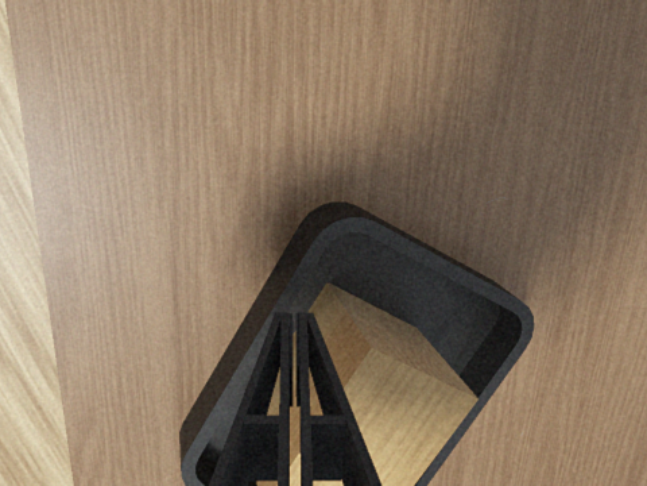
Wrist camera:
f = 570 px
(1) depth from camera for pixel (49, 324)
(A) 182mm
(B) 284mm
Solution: A
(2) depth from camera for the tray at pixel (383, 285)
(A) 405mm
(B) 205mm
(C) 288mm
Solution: B
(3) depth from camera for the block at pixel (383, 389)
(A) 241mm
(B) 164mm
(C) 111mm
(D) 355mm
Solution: B
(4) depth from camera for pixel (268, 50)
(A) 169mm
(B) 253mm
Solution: A
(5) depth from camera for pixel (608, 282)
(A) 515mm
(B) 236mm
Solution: B
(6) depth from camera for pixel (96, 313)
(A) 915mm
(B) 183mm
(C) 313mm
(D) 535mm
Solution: B
